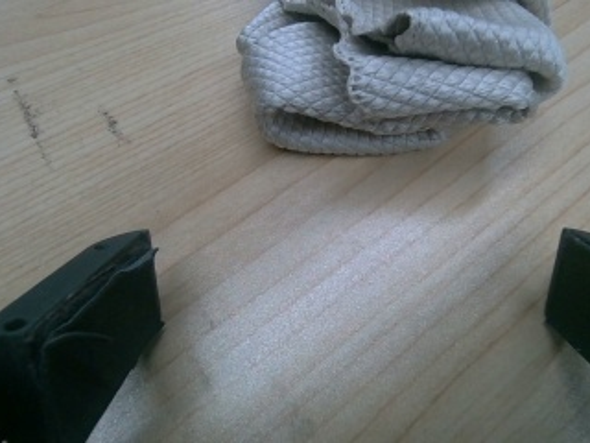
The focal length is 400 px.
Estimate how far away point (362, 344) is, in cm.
9.5
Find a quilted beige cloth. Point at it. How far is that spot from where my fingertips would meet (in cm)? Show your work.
Where the fingertips would meet: at (344, 248), depth ≈ 11.4 cm
Quilted beige cloth: at (371, 72), depth ≈ 9.4 cm
Forward = object depth − fingertip depth = 9.4 − 11.4 = -2.0 cm
Right of the fingertips ≈ 0.5 cm
Down from the fingertips ≈ -4.2 cm
Total distance = √(forward² + right² + down²) = √((-2.0)² + 0.5² + (-4.2)²) = 4.7 cm
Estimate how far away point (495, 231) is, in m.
0.107
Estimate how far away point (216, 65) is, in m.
0.134
